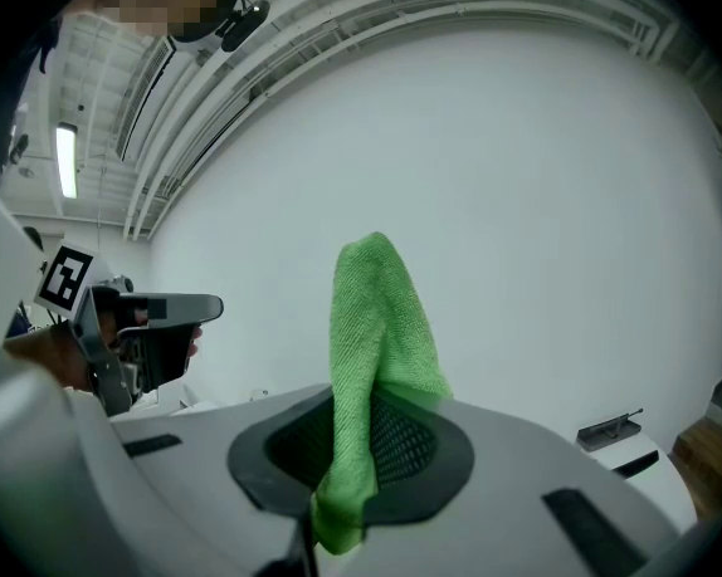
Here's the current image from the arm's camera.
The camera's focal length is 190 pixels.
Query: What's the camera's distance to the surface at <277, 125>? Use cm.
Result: Approx. 97.9 centimetres
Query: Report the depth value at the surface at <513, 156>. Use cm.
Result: Approx. 48.3 centimetres
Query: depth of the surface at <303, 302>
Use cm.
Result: Approx. 81.0 centimetres
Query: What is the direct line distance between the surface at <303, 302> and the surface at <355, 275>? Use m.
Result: Approx. 0.754 metres
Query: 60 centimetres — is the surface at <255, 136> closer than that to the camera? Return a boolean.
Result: False
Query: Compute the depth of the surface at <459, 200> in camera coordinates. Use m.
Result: Approx. 0.567 metres
